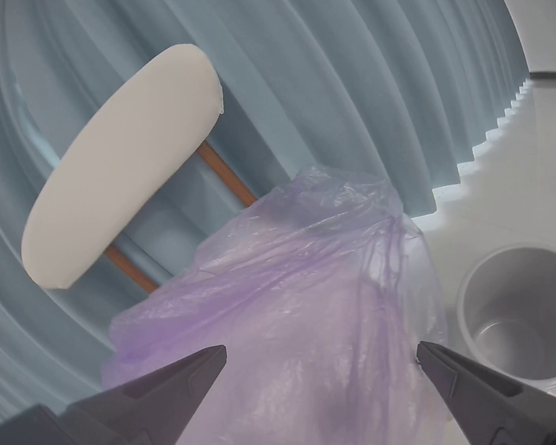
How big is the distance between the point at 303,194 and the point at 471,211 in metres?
0.72

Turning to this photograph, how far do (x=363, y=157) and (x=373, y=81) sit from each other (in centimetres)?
22.4

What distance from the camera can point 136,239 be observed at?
0.44 m

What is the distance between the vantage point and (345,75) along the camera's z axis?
1.583 ft

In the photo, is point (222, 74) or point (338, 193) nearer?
point (338, 193)

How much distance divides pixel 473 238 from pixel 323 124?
0.57 metres

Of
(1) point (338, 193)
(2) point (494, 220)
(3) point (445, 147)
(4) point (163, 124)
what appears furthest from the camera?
(3) point (445, 147)

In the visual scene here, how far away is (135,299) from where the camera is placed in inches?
18.32

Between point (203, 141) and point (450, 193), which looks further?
point (450, 193)

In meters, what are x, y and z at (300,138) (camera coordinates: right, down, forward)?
(0.052, -0.214, 0.507)

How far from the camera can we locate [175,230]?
474mm

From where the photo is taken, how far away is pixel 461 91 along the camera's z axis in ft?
1.92

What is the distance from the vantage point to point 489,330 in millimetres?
263

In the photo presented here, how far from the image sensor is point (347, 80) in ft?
1.60

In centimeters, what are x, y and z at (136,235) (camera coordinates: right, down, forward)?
(-32.7, 2.3, 43.4)

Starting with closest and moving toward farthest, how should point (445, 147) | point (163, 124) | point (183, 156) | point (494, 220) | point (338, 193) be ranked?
point (338, 193) < point (163, 124) < point (183, 156) < point (494, 220) < point (445, 147)

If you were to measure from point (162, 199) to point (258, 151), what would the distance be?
248 mm

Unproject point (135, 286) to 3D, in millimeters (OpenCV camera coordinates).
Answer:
(-344, 140, 435)

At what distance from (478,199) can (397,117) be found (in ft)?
1.47

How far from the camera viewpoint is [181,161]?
0.35 meters

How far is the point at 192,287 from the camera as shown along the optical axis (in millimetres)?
184

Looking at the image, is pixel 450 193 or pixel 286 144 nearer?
pixel 286 144

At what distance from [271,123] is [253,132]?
0.05 m
